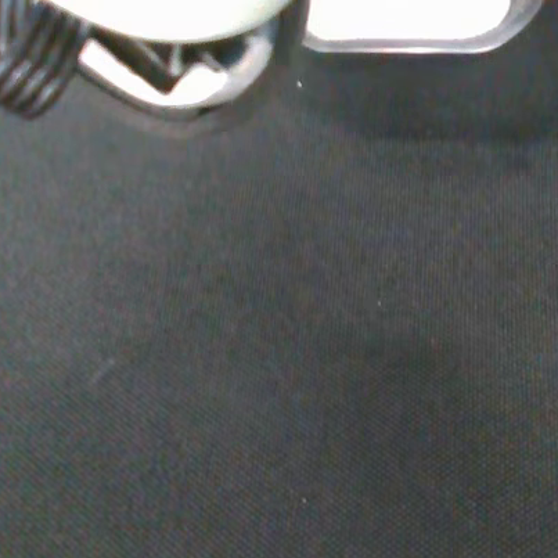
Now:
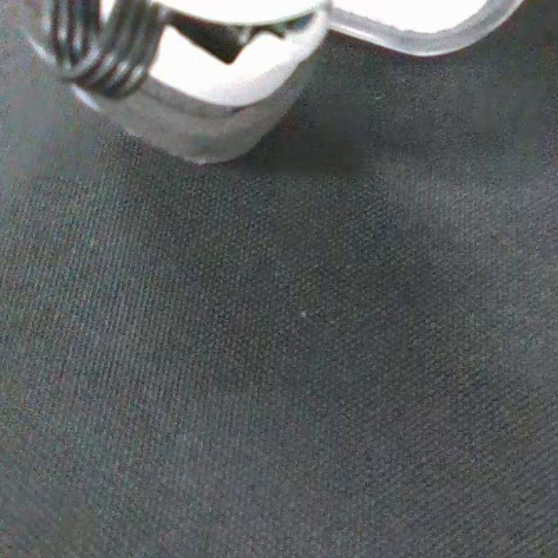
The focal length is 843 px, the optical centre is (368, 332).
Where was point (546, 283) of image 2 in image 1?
out of view
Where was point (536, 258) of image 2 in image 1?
[557, 250]
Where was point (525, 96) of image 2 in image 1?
[549, 118]
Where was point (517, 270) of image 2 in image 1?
[542, 261]
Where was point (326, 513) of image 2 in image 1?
[402, 446]
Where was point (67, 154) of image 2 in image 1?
[197, 185]
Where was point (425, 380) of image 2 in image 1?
[473, 348]
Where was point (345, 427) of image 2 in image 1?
[414, 384]
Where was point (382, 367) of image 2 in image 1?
[440, 339]
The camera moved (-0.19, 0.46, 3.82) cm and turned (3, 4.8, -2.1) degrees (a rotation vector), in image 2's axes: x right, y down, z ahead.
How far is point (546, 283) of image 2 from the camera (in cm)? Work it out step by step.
Same point in image 1: out of view, so can't triangulate
Estimated depth ~ 11.7 cm
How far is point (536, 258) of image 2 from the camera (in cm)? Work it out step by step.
Same point in image 1: (557, 250)
Lens distortion: small
With the camera's turn undone = (557, 250) rotated by (-3, -4.8, 2.1) degrees = (486, 301)
Parallax in x = 486 - 536 = -50 px
Pixels from centre = 486 - 368 = 118 px
Depth = (focal length * move right - pixels from centre * move ahead) / parallax = (843 * (-0.19) - 118 * 3.82) / (-50) = (-160.17 - 450.76) / (-50) = -610.93 / (-50) = 12.2 cm
